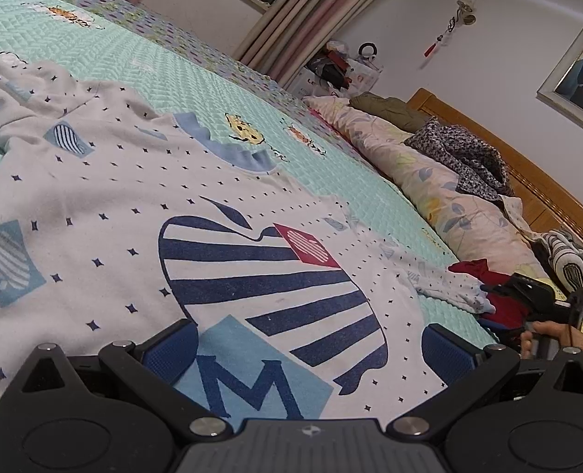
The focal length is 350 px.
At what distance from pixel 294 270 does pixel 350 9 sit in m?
2.563

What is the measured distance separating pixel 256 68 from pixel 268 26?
0.323 metres

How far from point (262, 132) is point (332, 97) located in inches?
49.42

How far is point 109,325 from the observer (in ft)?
0.361

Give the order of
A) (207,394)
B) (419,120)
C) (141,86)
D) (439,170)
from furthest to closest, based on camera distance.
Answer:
1. (419,120)
2. (439,170)
3. (141,86)
4. (207,394)

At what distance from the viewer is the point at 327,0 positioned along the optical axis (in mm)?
2053

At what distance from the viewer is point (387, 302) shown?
293 mm

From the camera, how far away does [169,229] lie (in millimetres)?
181

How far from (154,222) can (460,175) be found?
1103mm

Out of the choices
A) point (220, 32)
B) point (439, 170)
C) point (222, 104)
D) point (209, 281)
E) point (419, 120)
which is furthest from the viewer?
point (220, 32)

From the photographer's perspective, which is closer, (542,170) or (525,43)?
(542,170)

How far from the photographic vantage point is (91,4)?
0.645 meters

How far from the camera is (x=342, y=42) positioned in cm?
236.2

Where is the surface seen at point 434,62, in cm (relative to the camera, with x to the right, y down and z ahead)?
(95.7, -120.0, 199.6)

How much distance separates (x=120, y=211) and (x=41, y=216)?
4.8 cm

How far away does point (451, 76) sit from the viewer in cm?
187.7

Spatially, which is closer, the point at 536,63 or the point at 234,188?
the point at 234,188

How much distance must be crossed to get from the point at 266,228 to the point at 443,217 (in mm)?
870

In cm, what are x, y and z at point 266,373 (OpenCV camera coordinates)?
(-1.2, 6.1, 14.6)

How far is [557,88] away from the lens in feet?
4.381

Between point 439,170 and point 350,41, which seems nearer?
point 439,170

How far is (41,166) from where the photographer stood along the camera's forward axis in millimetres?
138

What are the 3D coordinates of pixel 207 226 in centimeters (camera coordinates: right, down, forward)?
(-5.2, -0.6, 21.1)
